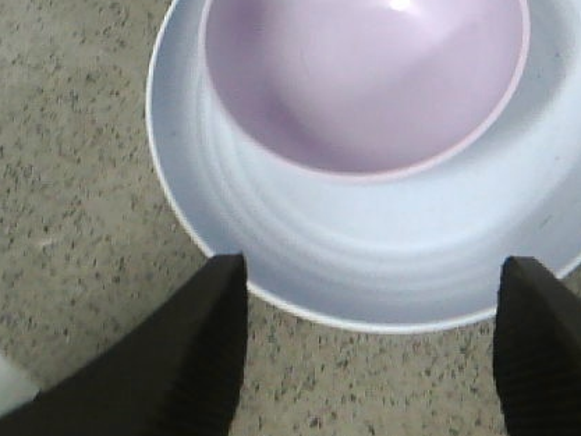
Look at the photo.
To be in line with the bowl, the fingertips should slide 0.2 centimetres to the left.
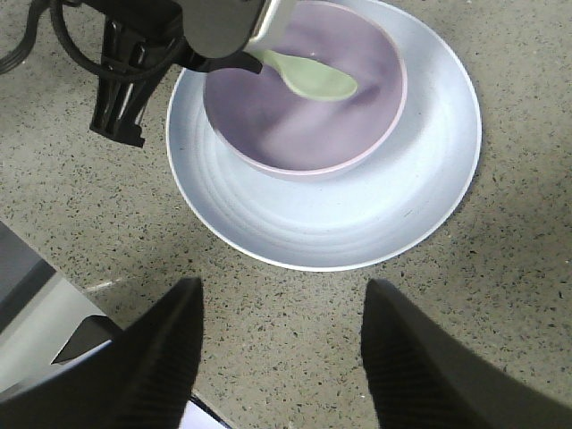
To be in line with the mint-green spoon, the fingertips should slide 1.8 centimetres to the right.
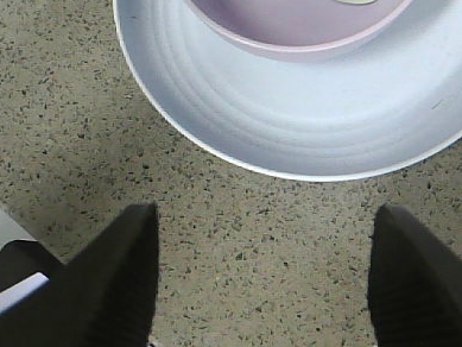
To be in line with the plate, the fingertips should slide 5.4 centimetres to the right.
